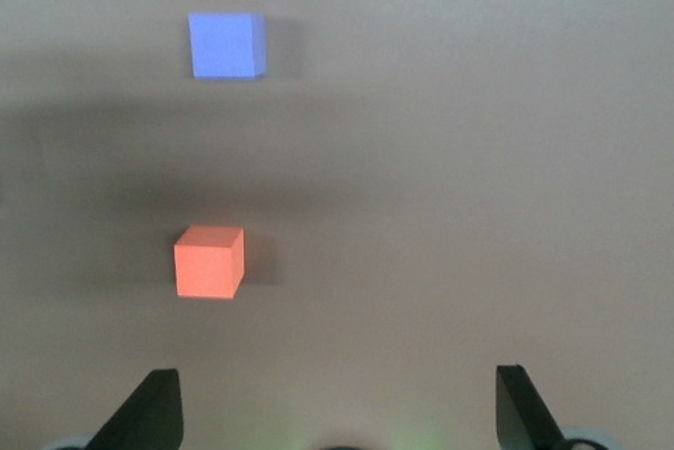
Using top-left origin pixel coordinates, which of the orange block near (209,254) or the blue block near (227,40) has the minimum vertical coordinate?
The blue block

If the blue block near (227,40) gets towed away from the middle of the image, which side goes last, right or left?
Right

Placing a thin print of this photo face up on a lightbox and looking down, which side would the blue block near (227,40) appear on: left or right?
Left

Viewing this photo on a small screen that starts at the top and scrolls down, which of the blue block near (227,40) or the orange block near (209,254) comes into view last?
The orange block

